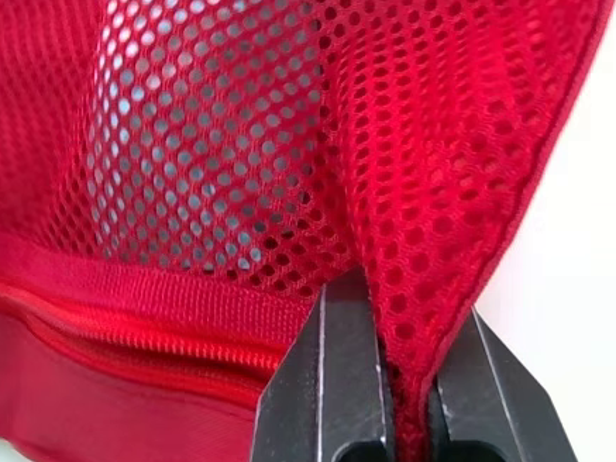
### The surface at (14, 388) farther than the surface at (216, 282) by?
2.2 centimeters

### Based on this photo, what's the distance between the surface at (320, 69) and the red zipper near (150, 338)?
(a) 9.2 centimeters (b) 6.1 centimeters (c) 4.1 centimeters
b

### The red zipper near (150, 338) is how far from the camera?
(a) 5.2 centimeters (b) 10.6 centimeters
b

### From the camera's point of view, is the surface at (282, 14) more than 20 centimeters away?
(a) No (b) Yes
a

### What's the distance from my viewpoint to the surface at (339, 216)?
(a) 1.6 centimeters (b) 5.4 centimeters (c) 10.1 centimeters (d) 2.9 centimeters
c

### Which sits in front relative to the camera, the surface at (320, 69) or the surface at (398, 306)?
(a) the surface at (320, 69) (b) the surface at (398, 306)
b

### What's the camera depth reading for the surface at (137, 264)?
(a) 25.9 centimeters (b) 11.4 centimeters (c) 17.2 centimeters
b

